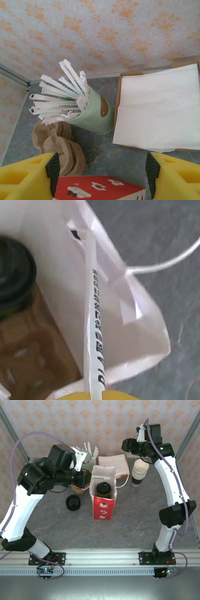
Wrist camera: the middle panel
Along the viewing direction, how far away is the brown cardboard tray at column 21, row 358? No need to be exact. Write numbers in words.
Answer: Forty-seven centimetres
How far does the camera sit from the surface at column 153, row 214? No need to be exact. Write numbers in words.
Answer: Sixty-three centimetres
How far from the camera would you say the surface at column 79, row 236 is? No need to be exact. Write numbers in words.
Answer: Thirty-two centimetres
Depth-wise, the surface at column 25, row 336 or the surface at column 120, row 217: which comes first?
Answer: The surface at column 25, row 336
